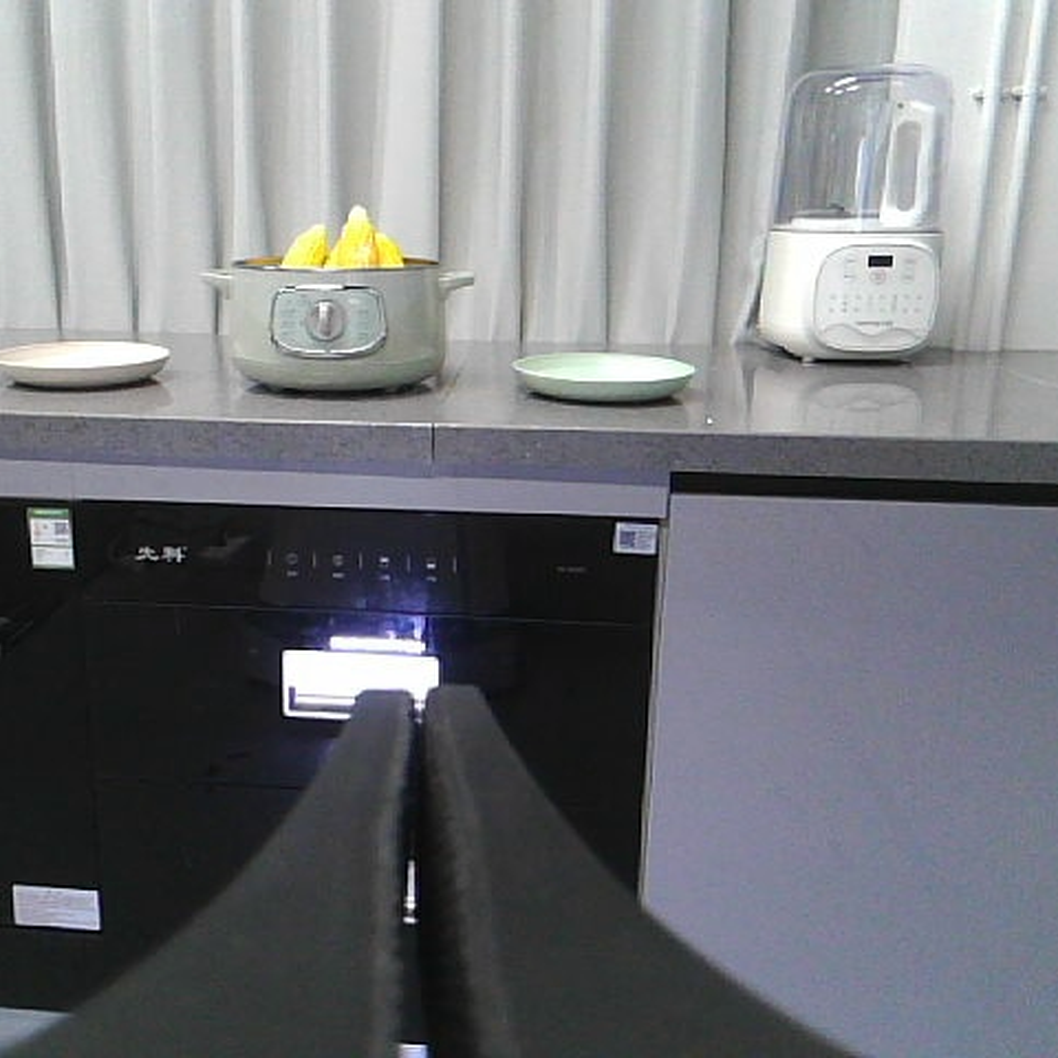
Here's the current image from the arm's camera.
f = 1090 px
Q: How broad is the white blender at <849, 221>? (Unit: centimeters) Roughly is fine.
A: 21 cm
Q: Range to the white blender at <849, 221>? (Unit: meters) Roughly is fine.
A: 1.41 m
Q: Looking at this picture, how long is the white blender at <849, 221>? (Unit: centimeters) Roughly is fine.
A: 36 cm
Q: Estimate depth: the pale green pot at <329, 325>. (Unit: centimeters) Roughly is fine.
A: 117 cm
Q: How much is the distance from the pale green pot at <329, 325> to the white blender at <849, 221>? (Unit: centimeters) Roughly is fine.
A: 71 cm
